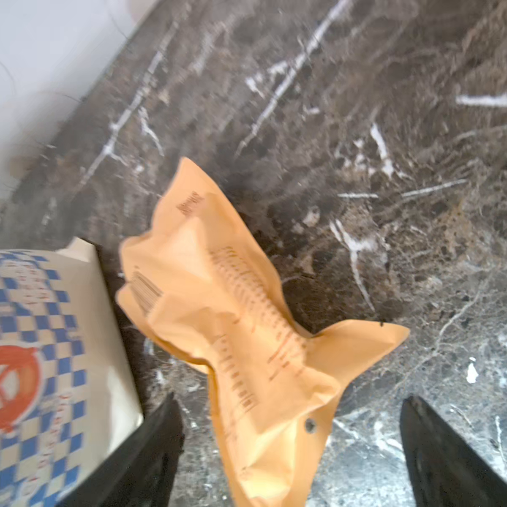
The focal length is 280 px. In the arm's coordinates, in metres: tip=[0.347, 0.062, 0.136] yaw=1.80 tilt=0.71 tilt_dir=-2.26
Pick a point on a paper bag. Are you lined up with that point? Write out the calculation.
Paper bag: pixel (199, 296)
Spot straight below the gripper: (349, 357)
Error right in the picture ≈ -0.125 m
Error up in the picture ≈ 0.026 m
Picture right, in the arm's axes = (cos(yaw), sin(yaw)) = (cos(1.80), sin(1.80)) = (-0.227, 0.974)
Picture up, in the arm's axes = (-sin(yaw), cos(yaw)) = (-0.974, -0.227)
Move = error right × picture right + error up × picture up = -0.125 × (-0.227, 0.974) + 0.026 × (-0.974, -0.227) = (0.003, -0.128) m
Target = tip + move = (0.347, 0.062) + (0.003, -0.128) = (0.350, -0.066) m
Length of the move = √(0.003² + (-0.128)²) = 0.128 m
Lined up (within 0.02 m)? 0.128 ≥ 0.02, so no
